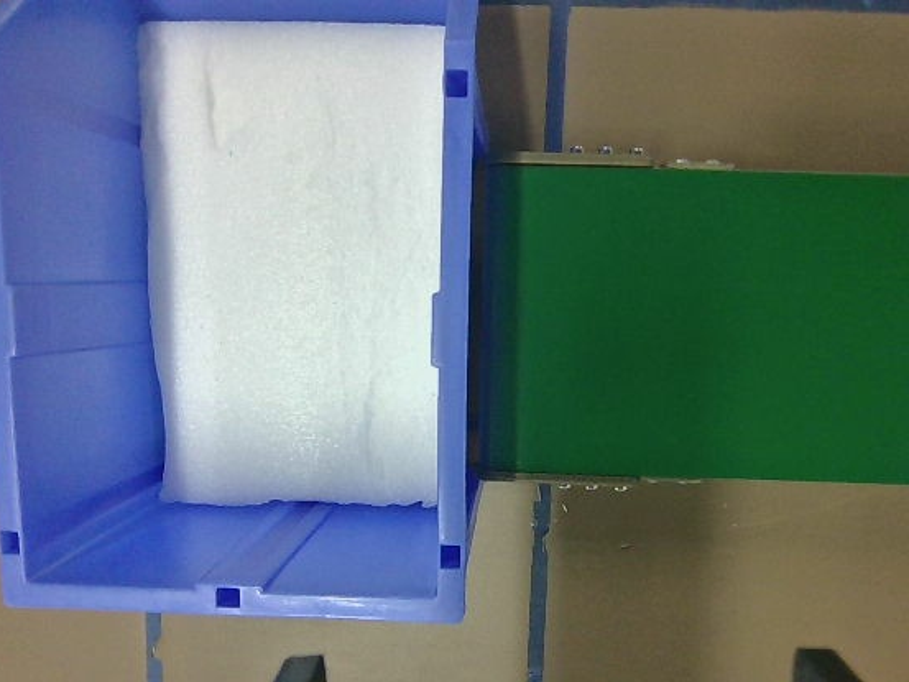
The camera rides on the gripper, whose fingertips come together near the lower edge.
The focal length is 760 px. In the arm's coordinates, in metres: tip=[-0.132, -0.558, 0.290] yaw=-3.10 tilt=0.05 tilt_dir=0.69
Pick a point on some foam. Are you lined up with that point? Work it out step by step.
Foam: pixel (295, 132)
Spot straight below the gripper: (537, 455)
Offset right in the image ≈ -0.126 m
Offset up in the image ≈ 0.162 m
Image right, in the arm's axes = (cos(yaw), sin(yaw)) = (cos(-3.10), sin(-3.10)) = (-0.999, -0.042)
Image up, in the arm's axes = (-sin(yaw), cos(yaw)) = (0.042, -0.999)
Move = offset right × image right + offset up × image up = -0.126 × (-0.999, -0.042) + 0.162 × (0.042, -0.999) = (0.133, -0.157) m
Goal = tip + move = (-0.132, -0.558) + (0.133, -0.157) = (0.001, -0.715) m
Length of the move = √(0.133² + (-0.157)²) = 0.206 m
Lined up (within 0.02 m)? 0.206 ≥ 0.02, so no
